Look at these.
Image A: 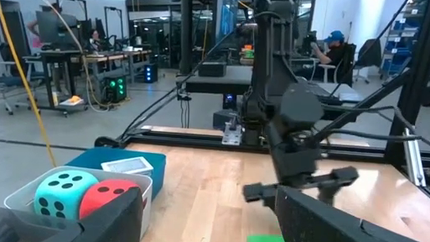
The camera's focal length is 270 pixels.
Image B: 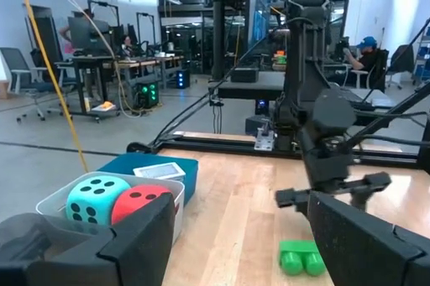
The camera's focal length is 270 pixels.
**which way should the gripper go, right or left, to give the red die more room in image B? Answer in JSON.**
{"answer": "right"}

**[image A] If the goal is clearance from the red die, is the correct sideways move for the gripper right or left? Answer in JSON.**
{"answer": "right"}

